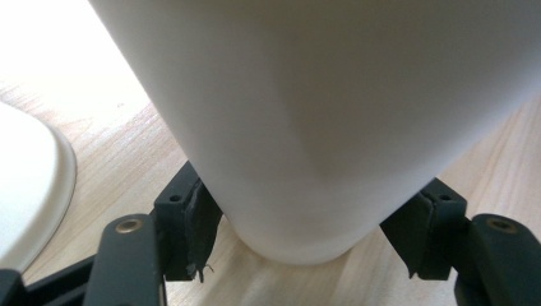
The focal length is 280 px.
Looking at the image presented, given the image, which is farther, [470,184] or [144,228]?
[470,184]

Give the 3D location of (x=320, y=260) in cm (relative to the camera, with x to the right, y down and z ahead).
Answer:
(1.9, 4.0, 10.4)

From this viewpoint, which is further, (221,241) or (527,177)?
(527,177)

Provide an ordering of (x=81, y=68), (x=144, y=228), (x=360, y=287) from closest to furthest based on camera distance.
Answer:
(x=144, y=228), (x=360, y=287), (x=81, y=68)

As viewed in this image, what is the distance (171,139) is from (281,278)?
0.278 feet

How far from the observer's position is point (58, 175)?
0.387ft

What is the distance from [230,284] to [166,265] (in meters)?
0.042

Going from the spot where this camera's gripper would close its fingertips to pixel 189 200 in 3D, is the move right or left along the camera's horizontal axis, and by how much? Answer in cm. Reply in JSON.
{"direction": "left", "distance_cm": 3.0}

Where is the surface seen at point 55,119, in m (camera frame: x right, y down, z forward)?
(-0.113, -0.018, 0.144)

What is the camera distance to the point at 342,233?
3.00 inches

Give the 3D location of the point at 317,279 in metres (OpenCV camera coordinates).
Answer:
(0.017, 0.048, 0.104)

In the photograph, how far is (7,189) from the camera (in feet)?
0.367

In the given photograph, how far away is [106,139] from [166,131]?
3.0 cm

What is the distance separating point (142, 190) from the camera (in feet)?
0.408

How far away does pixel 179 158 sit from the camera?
0.440 feet

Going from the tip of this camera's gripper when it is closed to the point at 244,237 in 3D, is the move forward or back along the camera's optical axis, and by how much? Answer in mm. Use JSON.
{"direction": "back", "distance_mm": 24}

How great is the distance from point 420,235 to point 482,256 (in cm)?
1.6

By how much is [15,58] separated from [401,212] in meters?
0.228

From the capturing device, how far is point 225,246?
108mm

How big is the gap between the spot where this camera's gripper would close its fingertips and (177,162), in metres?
0.057

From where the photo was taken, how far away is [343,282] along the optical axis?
0.104m

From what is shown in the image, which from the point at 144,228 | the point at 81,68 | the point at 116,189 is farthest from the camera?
the point at 81,68

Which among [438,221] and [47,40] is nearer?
[438,221]

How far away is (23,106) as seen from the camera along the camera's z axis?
148 millimetres

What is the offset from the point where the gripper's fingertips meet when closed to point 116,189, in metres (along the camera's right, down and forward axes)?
(-0.079, 0.009, 0.011)

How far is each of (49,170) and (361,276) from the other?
0.446 ft

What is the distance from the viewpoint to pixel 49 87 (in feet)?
0.515
